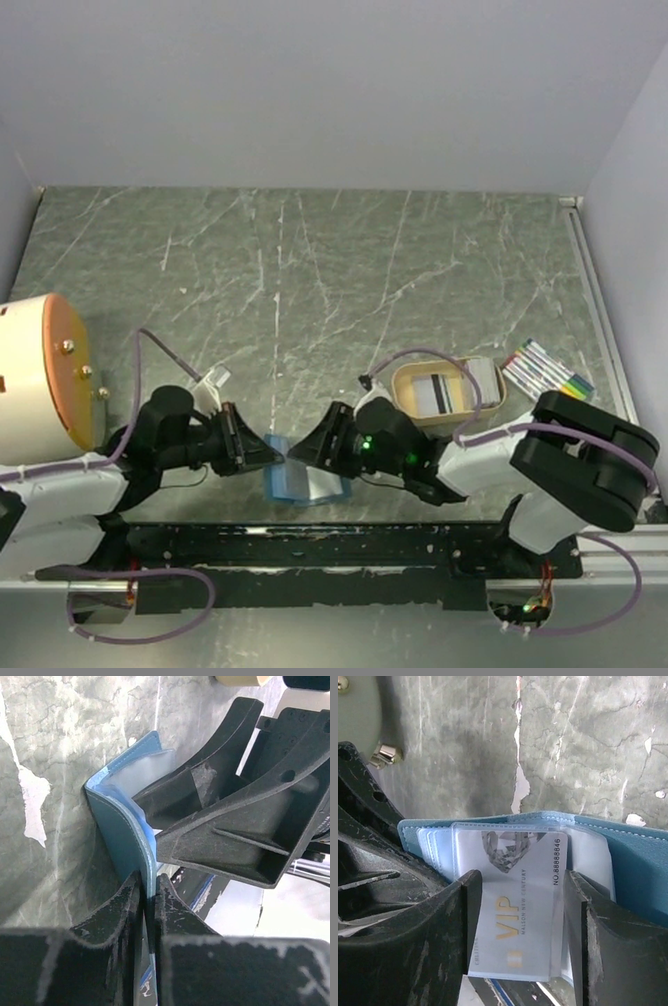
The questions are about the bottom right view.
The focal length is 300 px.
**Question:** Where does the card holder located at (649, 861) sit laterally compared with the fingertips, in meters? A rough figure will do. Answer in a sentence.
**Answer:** Seen from the wrist camera, the card holder located at (649, 861) is offset from the fingertips by 0.05 meters right.

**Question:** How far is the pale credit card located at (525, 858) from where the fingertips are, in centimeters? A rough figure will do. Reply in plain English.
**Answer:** Straight-line range from the fingertips to the pale credit card located at (525, 858): 1 centimeter.

